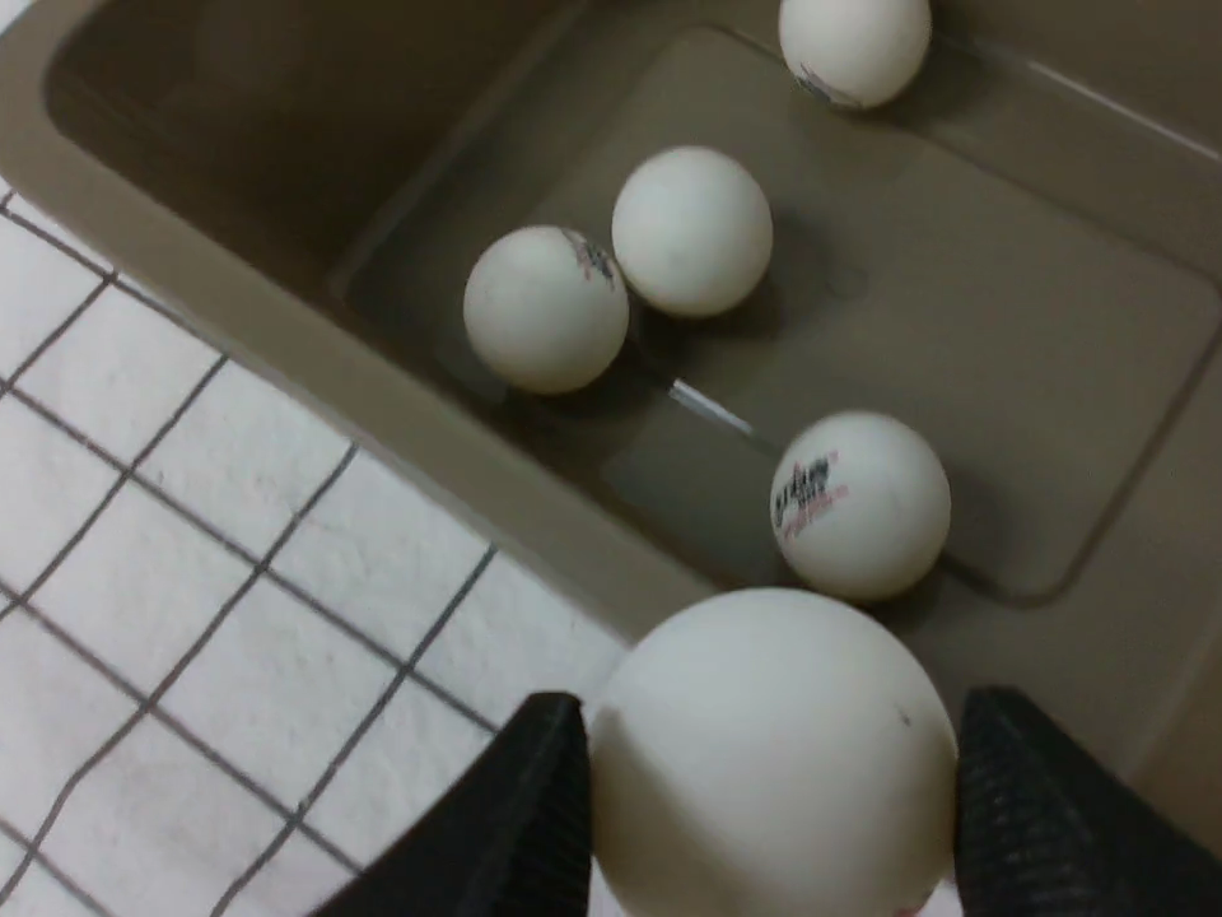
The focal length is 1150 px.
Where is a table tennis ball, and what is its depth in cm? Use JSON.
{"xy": [689, 212], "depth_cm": 27.4}
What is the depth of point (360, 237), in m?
0.322
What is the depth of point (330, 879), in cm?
25.8
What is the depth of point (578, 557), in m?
0.188
